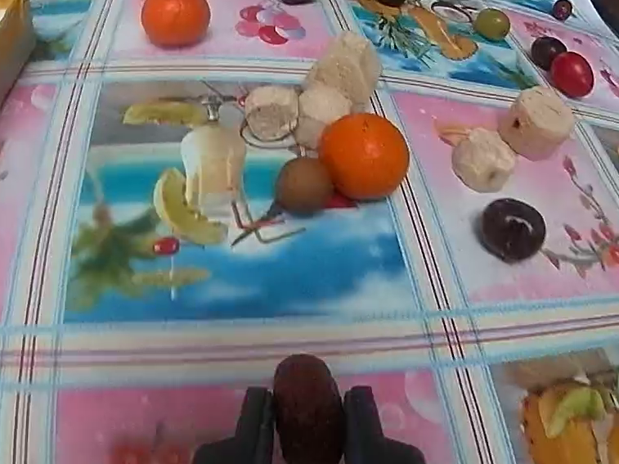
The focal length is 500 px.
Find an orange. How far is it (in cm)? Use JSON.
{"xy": [365, 155], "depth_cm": 18.0}
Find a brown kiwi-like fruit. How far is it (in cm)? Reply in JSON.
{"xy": [303, 184], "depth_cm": 17.8}
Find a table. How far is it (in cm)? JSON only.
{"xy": [167, 356], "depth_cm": 15.0}
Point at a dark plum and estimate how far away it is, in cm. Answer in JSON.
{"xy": [512, 229], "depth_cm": 18.7}
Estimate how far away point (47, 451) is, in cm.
12.5
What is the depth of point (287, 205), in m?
0.184
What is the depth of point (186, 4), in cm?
21.9
